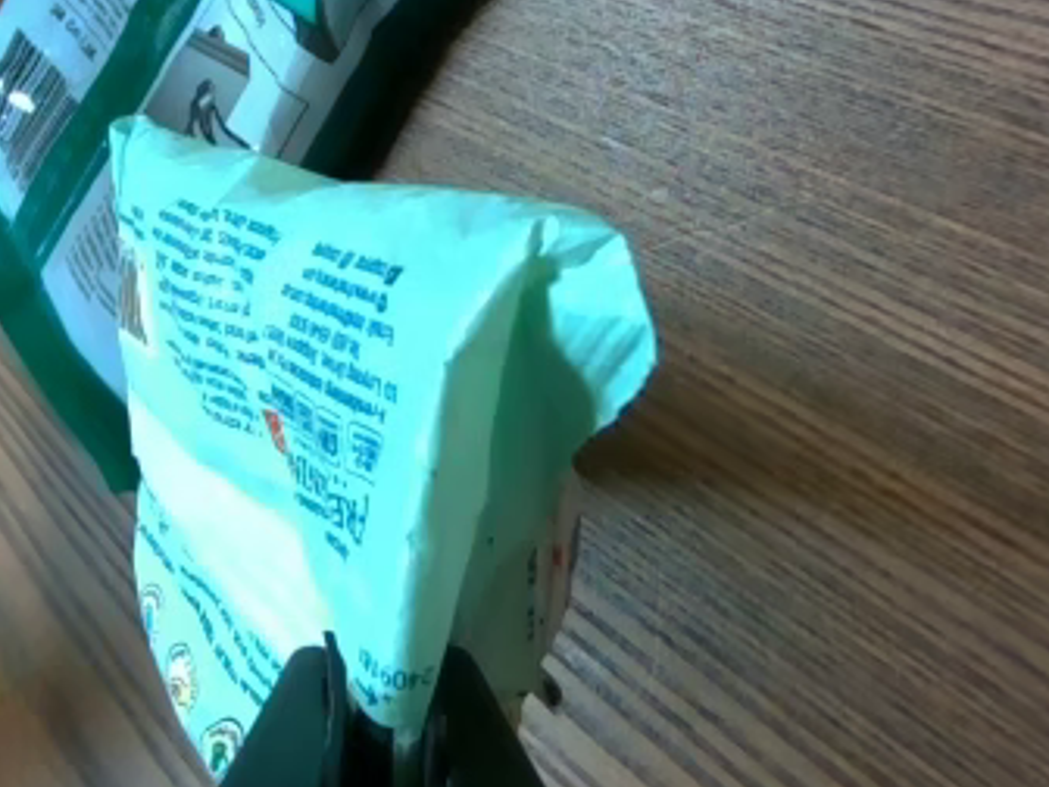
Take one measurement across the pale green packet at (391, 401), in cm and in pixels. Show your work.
Actual span: about 4.9 cm
Edge pixels: (378, 185), (412, 727)
Apparent span = sqrt((412 - 378)^2 + (727 - 185)^2) = 543 px
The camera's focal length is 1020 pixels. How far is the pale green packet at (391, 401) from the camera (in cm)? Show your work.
Depth = focal length * actual span / apparent span = 1020 * 4.9 / 543 = 9.2 cm
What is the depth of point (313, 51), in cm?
19.6
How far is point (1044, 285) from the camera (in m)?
0.14
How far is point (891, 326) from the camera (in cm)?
14.8
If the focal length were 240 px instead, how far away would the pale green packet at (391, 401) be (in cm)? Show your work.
Depth = focal length * actual span / apparent span = 240 * 4.9 / 543 = 2.2 cm
